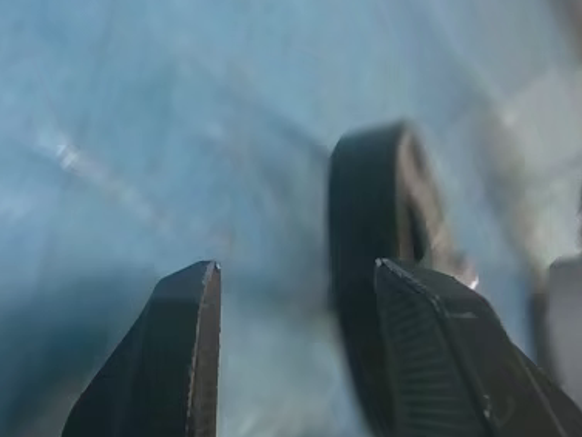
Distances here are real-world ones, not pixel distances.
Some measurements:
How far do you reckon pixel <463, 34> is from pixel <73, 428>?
34.8 centimeters
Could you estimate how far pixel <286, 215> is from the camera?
16.6 centimeters
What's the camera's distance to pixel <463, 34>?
36.5 centimeters
